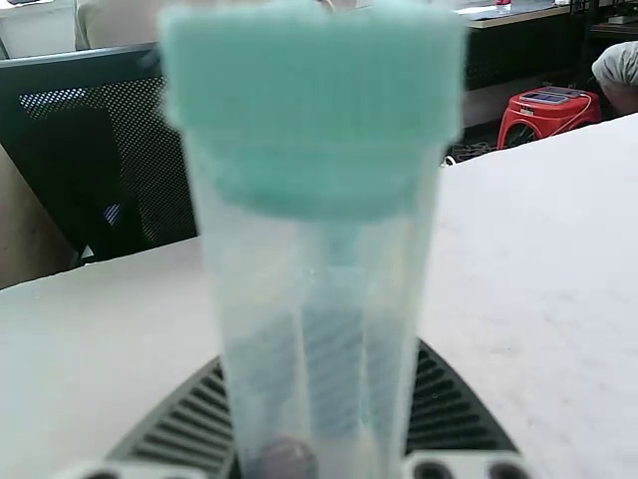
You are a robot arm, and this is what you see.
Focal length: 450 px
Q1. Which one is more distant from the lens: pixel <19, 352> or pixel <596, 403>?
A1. pixel <19, 352>

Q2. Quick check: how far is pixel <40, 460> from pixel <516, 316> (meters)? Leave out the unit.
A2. 0.310

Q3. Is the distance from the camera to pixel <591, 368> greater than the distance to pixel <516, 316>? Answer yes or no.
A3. No

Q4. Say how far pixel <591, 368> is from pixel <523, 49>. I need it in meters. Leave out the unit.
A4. 2.132

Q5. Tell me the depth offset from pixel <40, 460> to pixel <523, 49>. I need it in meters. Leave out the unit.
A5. 1.735

